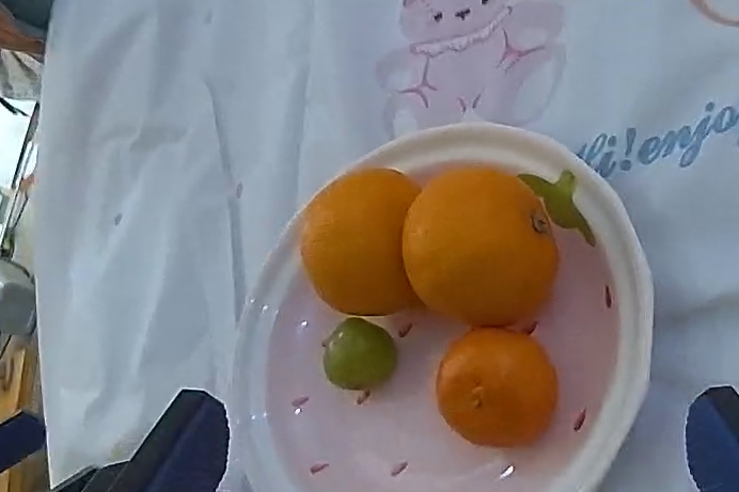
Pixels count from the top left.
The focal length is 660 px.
How wide does the small mandarin measure?

I'd say 1.8 inches.

How far back from the lens is the small mandarin?

8.9 inches.

Measure the width of the green fruit from the image.

Something like 1.3 inches.

Between the white plate and the green fruit, which is further from where the shot was taken?

the green fruit

